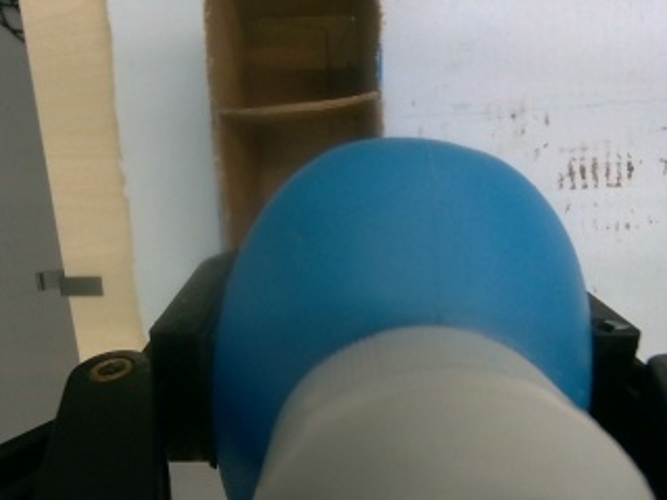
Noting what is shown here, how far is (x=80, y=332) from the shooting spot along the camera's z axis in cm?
48.1

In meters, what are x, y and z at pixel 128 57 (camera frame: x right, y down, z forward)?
(-0.191, -0.179, 0.415)

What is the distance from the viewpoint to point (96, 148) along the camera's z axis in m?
0.438

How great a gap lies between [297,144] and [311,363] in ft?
1.226

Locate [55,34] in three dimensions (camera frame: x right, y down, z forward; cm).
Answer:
(-26.0, -20.2, 41.5)

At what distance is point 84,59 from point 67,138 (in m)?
0.077

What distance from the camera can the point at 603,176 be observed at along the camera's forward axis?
434 mm

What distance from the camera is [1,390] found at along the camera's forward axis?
3.902ft

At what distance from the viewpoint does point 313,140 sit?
0.421m

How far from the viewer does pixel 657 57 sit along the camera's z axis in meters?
0.415

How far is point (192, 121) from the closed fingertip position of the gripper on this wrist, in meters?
0.366

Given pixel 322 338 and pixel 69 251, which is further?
pixel 69 251

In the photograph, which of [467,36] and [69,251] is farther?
[69,251]

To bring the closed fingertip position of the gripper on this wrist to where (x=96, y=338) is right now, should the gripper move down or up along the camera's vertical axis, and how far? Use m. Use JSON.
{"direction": "down", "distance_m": 0.088}

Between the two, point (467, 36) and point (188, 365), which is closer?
point (188, 365)

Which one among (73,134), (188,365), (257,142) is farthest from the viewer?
(73,134)

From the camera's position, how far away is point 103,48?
0.416m

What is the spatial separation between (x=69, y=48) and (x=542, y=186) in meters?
0.466

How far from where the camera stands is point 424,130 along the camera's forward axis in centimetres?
42.4

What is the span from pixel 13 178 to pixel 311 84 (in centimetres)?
101.6

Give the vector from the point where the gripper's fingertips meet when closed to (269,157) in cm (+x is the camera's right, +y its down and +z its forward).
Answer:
(-6.7, -9.5, 31.1)

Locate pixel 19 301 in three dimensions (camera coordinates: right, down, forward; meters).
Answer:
(-0.807, 0.132, 1.142)

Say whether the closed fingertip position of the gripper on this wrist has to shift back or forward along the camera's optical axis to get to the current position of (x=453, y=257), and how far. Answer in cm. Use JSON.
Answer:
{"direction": "back", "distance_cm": 4.2}

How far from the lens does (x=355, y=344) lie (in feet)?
0.221

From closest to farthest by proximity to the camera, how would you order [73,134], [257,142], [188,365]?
[188,365], [257,142], [73,134]

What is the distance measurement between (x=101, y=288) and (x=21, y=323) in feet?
2.952

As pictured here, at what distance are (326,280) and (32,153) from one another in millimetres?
1263
